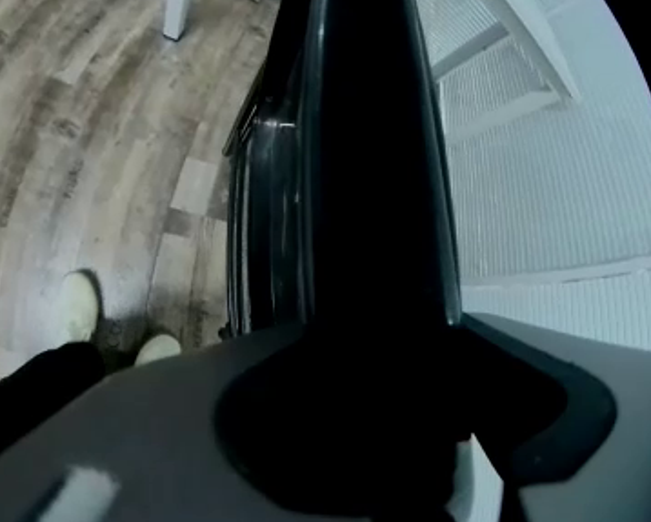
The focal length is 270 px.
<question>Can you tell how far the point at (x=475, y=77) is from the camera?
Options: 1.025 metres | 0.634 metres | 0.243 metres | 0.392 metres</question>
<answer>1.025 metres</answer>
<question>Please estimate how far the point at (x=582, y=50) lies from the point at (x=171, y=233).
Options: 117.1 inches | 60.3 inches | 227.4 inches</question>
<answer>60.3 inches</answer>
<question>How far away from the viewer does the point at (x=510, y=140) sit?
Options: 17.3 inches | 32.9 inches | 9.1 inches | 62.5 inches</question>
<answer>32.9 inches</answer>
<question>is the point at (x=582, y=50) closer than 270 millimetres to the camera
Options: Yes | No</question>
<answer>No</answer>
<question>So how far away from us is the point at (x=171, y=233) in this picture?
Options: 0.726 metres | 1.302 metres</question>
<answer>0.726 metres</answer>
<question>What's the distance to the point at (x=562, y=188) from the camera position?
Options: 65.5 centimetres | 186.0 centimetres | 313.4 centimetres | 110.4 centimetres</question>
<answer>65.5 centimetres</answer>
